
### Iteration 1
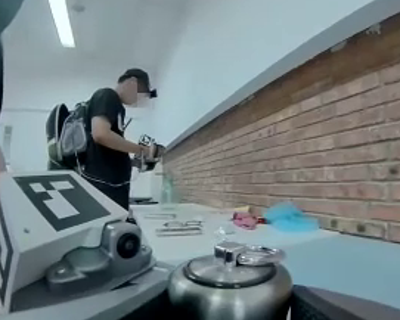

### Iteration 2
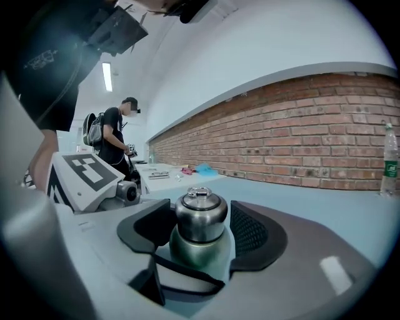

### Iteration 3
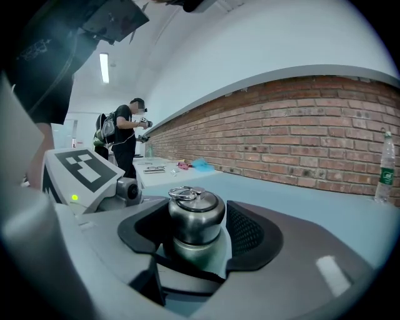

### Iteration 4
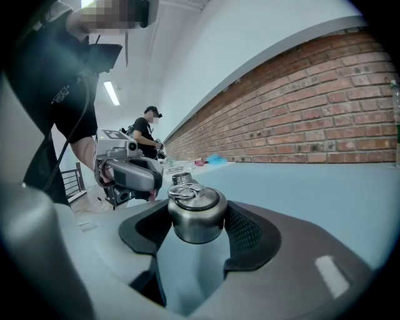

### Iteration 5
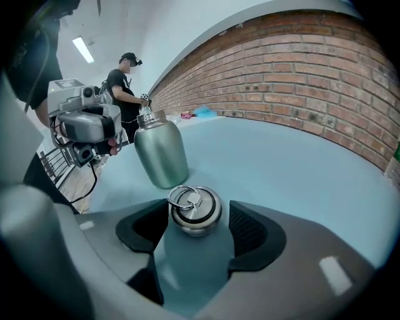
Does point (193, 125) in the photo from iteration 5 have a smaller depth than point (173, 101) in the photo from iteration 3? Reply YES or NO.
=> YES
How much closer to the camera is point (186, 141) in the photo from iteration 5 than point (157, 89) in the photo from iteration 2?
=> 194 cm
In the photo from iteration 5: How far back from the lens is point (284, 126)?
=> 39 cm
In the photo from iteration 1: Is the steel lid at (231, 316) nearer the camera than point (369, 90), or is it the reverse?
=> the steel lid at (231, 316)
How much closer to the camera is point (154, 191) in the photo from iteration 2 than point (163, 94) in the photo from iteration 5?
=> 113 cm
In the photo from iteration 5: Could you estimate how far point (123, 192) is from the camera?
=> 16 cm
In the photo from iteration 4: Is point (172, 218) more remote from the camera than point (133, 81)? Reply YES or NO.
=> NO
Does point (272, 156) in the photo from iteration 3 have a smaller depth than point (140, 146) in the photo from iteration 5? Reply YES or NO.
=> NO
